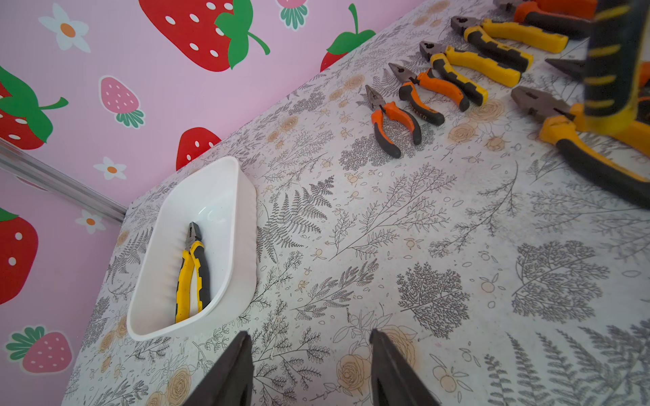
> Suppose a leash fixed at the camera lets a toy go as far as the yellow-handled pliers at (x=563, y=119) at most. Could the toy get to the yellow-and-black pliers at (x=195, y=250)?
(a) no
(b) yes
(a) no
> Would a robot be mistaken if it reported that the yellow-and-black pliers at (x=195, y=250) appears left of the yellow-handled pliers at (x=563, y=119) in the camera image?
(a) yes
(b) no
(b) no
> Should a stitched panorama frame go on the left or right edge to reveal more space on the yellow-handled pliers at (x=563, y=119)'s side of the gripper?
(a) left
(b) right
(b) right
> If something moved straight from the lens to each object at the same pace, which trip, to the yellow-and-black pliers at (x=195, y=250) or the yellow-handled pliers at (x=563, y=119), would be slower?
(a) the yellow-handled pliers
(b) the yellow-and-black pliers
(b) the yellow-and-black pliers
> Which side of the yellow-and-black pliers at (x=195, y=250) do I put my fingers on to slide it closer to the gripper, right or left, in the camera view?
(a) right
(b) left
(b) left
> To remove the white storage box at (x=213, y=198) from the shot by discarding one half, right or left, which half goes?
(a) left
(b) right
(a) left
